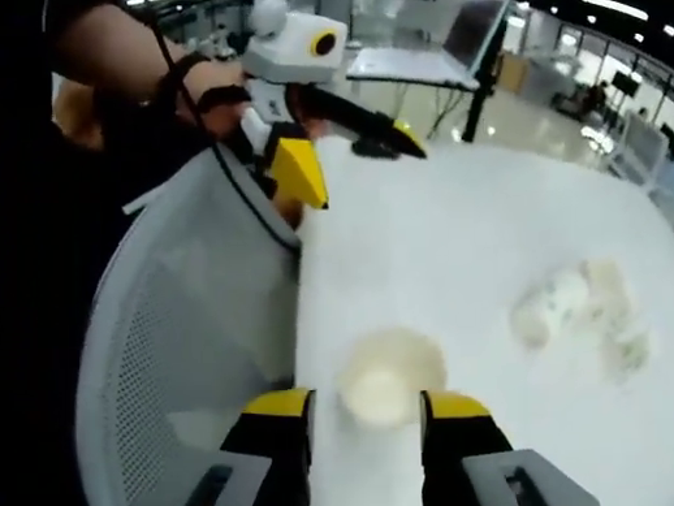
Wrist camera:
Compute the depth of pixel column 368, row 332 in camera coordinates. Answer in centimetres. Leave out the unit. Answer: 27.6
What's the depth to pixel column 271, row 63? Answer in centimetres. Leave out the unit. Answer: 17.6
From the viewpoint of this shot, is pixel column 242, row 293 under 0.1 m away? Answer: No.
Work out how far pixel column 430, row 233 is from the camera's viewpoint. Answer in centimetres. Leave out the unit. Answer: 36.4
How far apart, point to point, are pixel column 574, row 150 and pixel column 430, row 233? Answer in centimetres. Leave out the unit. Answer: 384.7
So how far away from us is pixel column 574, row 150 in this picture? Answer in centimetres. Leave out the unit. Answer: 243.8
